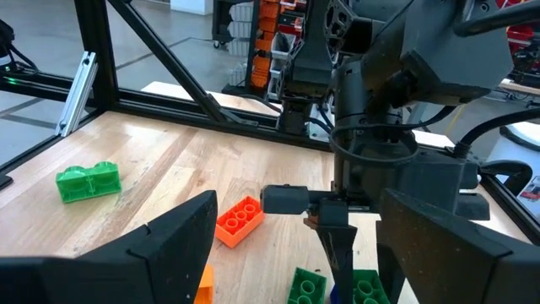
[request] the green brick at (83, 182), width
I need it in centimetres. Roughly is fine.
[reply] Looks like 4 centimetres.
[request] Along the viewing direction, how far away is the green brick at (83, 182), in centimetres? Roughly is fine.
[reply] Roughly 32 centimetres.
